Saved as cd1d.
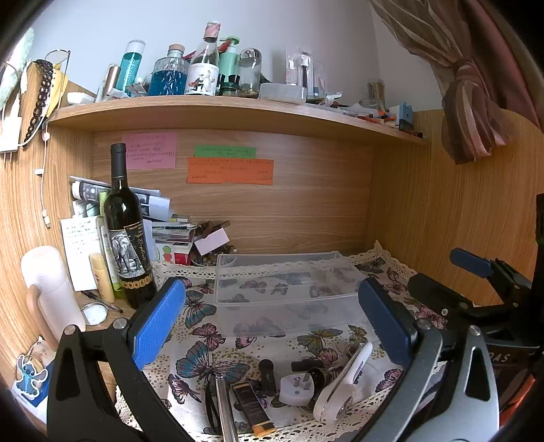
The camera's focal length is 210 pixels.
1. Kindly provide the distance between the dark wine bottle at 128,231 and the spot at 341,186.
52 centimeters
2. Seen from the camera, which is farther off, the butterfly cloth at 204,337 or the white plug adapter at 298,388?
the butterfly cloth
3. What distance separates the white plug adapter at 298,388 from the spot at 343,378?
5 centimeters
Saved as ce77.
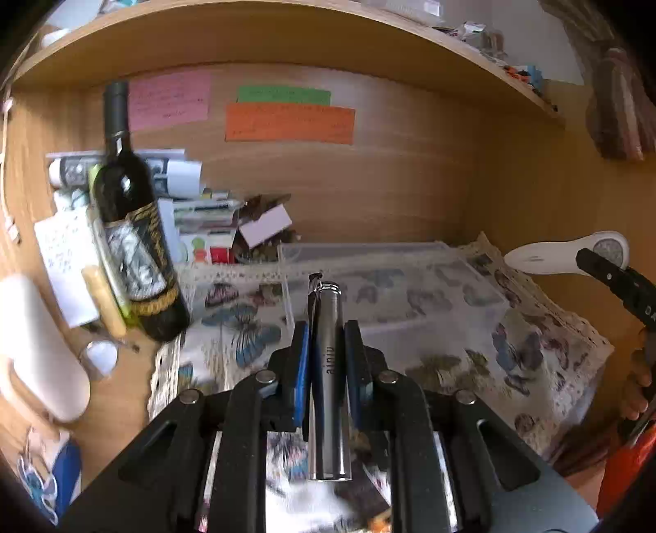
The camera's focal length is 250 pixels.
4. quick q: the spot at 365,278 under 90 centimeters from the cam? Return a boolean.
true
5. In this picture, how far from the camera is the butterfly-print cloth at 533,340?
26 centimeters
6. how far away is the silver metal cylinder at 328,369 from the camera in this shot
10 centimeters
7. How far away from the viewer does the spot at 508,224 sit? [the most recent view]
42 centimeters
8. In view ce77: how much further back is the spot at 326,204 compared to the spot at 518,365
19 centimeters
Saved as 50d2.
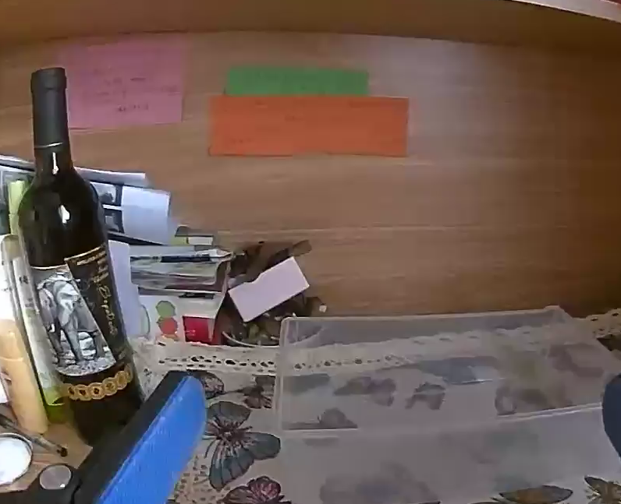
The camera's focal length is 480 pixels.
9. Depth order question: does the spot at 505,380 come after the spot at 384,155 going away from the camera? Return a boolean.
false
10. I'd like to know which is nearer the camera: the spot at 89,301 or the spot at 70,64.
the spot at 89,301
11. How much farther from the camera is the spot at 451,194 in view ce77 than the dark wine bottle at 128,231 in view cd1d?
24 centimeters
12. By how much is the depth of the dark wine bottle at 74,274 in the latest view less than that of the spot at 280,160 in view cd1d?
19 centimeters
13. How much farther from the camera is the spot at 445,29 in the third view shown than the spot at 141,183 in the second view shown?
22 centimeters
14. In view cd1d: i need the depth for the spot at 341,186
56 centimeters
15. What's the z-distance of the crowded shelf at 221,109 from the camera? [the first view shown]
26 centimeters
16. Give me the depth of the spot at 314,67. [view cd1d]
41 centimeters
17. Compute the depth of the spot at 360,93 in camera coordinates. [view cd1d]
52 centimeters
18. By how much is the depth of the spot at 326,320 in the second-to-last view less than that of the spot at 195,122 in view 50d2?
35 centimeters
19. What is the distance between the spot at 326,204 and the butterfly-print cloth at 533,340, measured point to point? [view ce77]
40 centimeters
